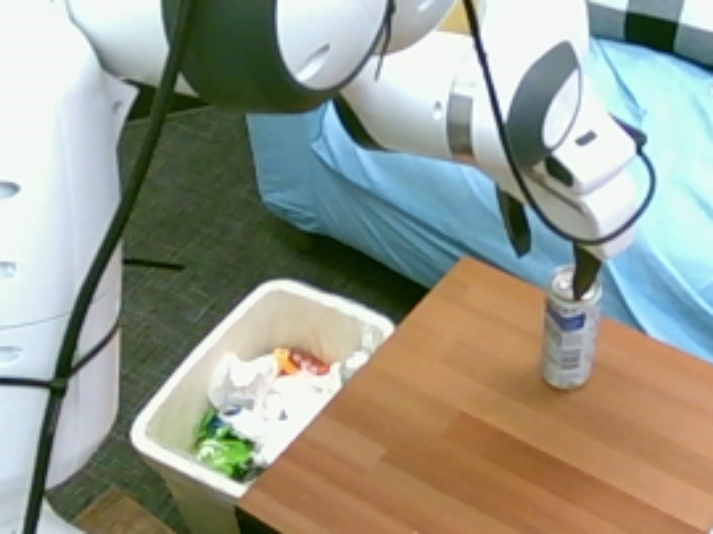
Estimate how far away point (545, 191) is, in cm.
94.2
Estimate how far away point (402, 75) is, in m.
0.783
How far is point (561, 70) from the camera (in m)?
0.771
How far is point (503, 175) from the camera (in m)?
0.994
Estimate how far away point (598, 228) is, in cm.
89.0
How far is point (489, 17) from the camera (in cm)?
77.9
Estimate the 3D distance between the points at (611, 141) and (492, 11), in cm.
16.0
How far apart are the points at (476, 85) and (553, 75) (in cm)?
5.7
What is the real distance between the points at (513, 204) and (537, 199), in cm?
6.6
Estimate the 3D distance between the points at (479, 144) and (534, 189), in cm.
19.1
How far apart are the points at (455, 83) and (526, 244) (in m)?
0.324
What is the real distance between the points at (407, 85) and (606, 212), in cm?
20.8
